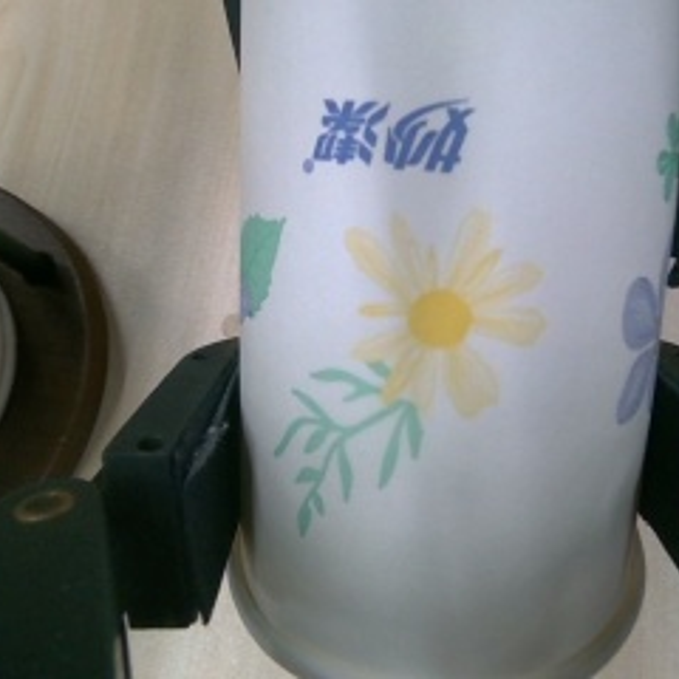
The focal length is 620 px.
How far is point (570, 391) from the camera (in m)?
0.058
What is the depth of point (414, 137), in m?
0.052
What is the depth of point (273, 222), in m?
0.060
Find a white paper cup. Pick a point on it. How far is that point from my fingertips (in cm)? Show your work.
Where the fingertips would meet: pixel (429, 380), depth ≈ 11.4 cm
White paper cup: pixel (442, 323), depth ≈ 5.5 cm
Ahead = object depth - fingertip depth = 5.5 - 11.4 = -5.9 cm
Right of the fingertips ≈ -0.4 cm
Down from the fingertips ≈ -0.9 cm
Total distance = √(ahead² + right² + down²) = √((-5.9)² + (-0.4)² + (-0.9)²) = 6.0 cm
